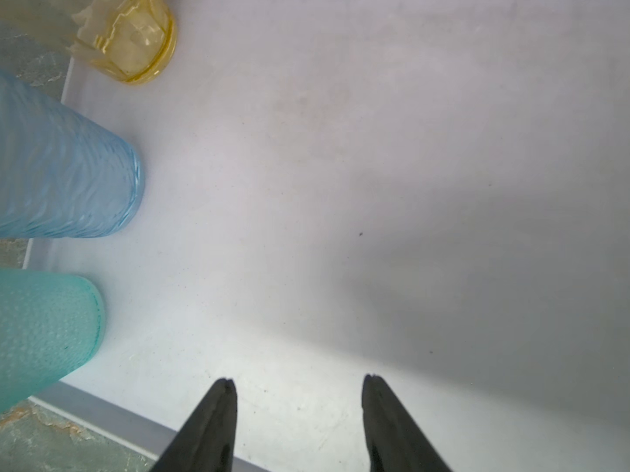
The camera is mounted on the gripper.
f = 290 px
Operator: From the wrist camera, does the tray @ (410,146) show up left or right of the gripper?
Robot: right
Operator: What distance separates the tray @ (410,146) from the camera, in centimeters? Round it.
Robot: 15
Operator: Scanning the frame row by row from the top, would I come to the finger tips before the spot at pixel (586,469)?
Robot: yes
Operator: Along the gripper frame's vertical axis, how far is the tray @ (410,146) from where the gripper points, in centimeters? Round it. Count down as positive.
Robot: -5
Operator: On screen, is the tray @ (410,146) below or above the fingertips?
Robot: above
